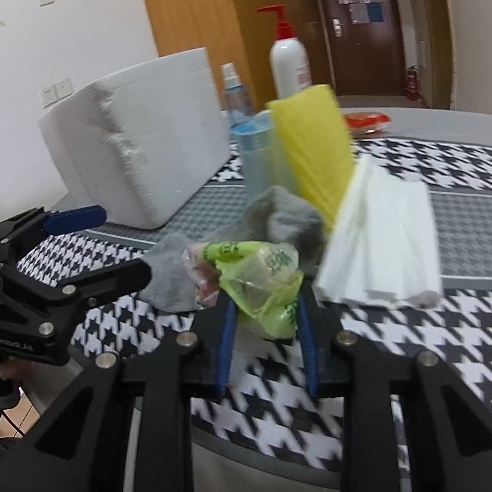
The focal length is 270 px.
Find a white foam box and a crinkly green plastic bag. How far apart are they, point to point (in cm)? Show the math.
White foam box: at (137, 141), depth ≈ 22.7 cm
Crinkly green plastic bag: at (261, 276), depth ≈ 10.4 cm
Offset across the image ≈ 14.9 cm
Depth offset = 22.7 - 10.4 = 12.3 cm
Straight-line distance = √(offset across the image² + depth offset²) = √(14.9² + 12.3²) = 19.3 cm
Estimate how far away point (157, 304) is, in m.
0.17
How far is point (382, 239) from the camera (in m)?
0.17
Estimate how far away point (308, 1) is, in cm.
229.2
